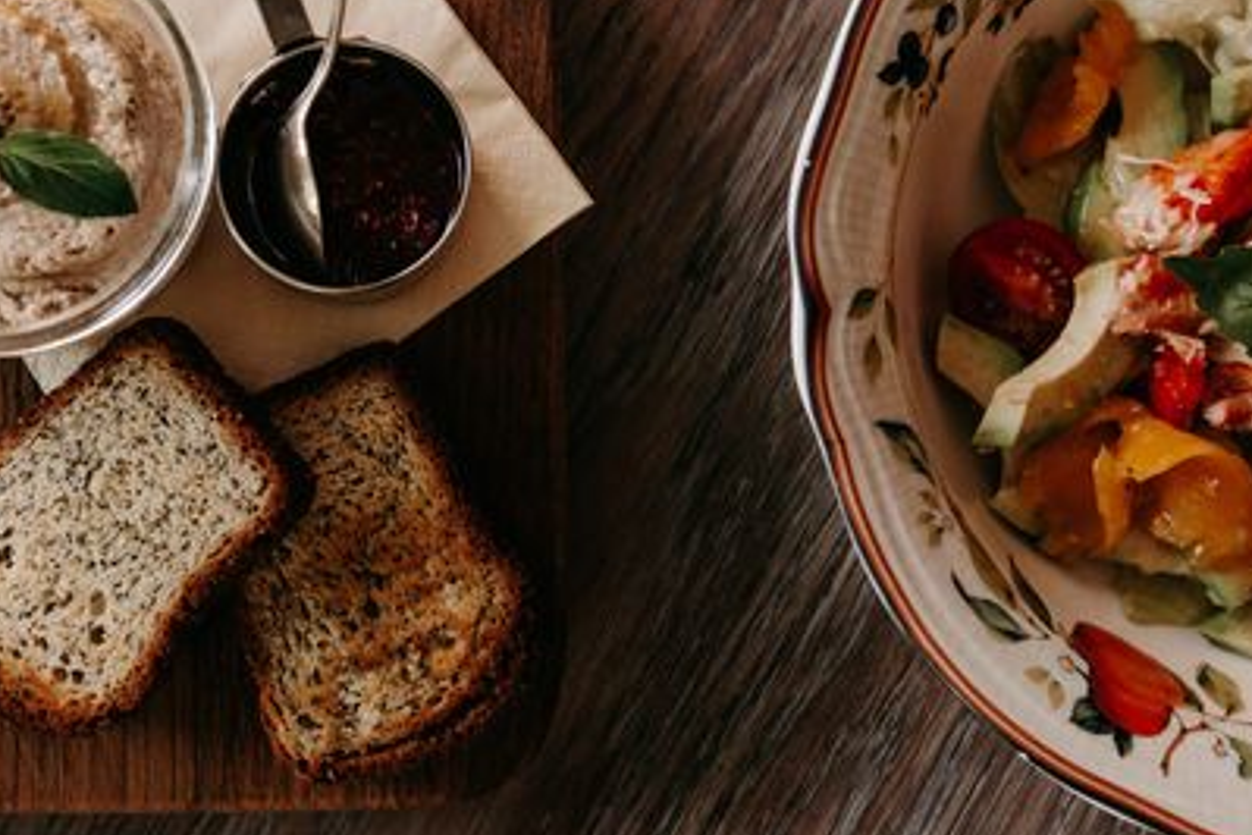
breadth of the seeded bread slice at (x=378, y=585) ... 6.4 cm
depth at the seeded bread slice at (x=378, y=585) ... 57.1 cm
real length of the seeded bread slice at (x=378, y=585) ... 9.5 cm
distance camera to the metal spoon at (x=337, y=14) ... 54.7 cm
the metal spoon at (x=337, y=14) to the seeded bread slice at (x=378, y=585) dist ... 13.1 cm
